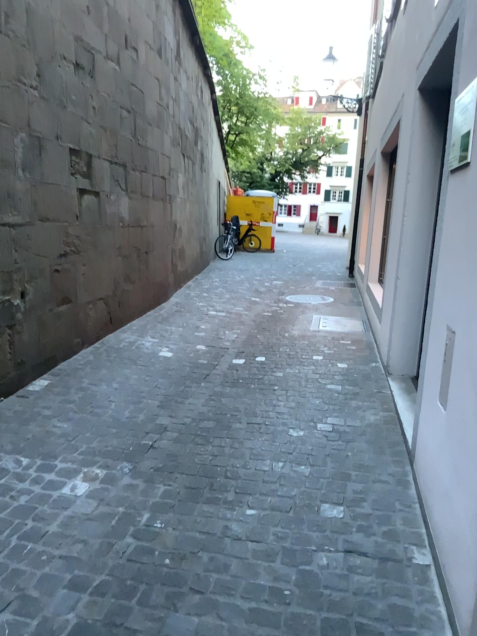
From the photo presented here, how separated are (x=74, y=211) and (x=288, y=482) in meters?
2.83

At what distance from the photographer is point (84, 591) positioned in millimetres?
1791

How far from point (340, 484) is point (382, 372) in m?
1.81

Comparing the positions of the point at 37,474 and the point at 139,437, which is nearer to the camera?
the point at 37,474

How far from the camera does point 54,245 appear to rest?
12.8 ft

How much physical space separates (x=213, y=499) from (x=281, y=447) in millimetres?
618

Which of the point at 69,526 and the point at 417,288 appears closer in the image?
the point at 69,526

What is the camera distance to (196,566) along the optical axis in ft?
6.30

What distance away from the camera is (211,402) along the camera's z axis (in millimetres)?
3480

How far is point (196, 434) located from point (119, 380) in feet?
3.41

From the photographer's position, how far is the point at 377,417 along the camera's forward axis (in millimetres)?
3250

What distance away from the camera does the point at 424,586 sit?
1822 millimetres

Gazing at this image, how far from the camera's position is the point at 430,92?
2756mm

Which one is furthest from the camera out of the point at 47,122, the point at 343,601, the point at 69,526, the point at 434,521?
the point at 47,122

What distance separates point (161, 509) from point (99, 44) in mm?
4166

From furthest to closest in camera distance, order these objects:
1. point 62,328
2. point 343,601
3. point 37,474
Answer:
point 62,328
point 37,474
point 343,601

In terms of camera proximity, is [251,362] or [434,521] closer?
[434,521]

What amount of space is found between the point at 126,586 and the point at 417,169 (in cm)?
283

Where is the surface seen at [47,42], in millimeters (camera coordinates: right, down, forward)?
(-1345, -1899, 3727)

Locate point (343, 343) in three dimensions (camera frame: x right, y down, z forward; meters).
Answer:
(0.99, 0.30, 4.96)

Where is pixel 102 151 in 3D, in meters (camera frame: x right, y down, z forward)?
(-1.22, -1.43, 4.74)

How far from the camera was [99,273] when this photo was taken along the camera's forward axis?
4762mm

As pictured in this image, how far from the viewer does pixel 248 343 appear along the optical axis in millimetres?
4934
